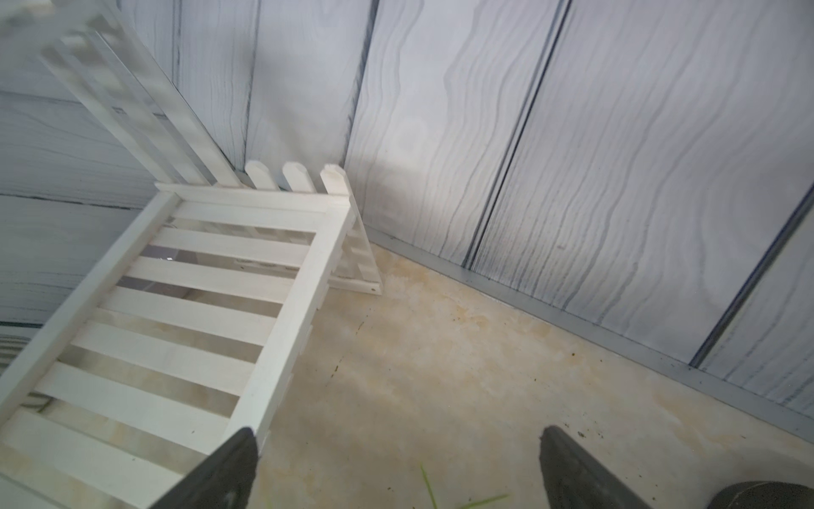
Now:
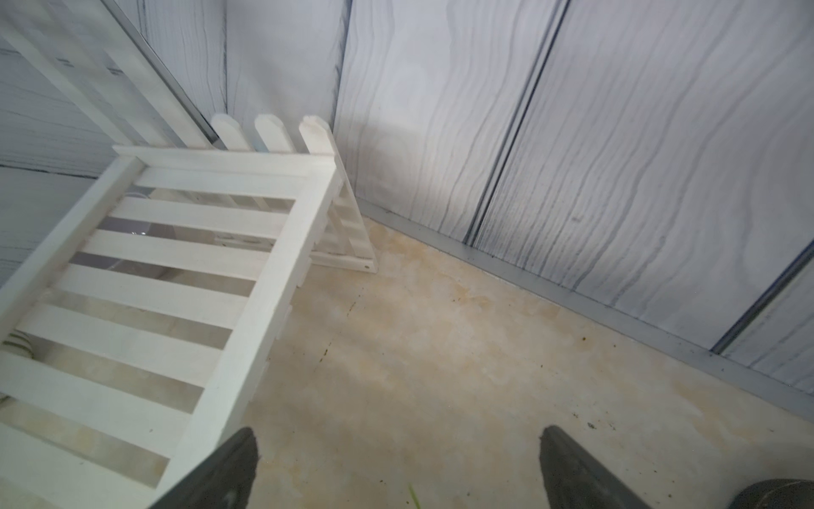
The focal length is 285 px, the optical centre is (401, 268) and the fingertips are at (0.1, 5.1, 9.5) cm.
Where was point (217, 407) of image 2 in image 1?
[251, 412]
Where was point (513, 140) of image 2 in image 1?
[502, 180]
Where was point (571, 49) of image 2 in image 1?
[549, 107]
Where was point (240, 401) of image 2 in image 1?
[270, 408]
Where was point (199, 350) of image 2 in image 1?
[233, 364]
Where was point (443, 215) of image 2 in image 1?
[443, 242]
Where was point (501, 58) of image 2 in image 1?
[491, 113]
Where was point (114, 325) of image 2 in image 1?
[158, 341]
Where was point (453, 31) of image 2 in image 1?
[450, 92]
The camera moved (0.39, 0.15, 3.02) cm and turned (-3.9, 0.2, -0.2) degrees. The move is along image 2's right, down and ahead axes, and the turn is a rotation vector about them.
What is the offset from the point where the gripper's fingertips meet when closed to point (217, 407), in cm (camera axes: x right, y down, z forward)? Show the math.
Same point in image 1: (251, 412)
Lens distortion: small
Without the rotation = (251, 412) rotated by (3.9, -0.2, 0.2) degrees = (254, 388)
Parallax in x = 254 - 217 = 37 px
Pixels from centre = 254 - 401 = -147 px
Depth = (focal length * move right - pixels from centre * move ahead) / parallax = (285 * 0.39 - (-147) * 3.02) / 37 = (111.15 - (-443.94)) / 37 = 555.09 / 37 = 15.0 cm
Right of the camera ~ -9.7 cm
Down from the camera ~ 6.8 cm
From the fingertips = (right, down, depth) - fingertips = (-9.7, 6.8, 15.0) - (0.1, 5.1, 9.5) = (-9.8, 1.7, 5.5) cm
Between the fingers? no
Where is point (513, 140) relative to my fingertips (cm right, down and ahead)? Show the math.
Same point in image 1: (502, 180)
Lens distortion: small, but non-square pixels can throw off triangulation
Depth ~ 22.8 cm
Right of the camera ~ 9.0 cm
Down from the camera ~ -9.6 cm
From the fingertips = (right, down, depth) - fingertips = (9.0, -9.6, 22.8) - (0.1, 5.1, 9.5) = (8.9, -14.7, 13.3) cm
Between the fingers? no
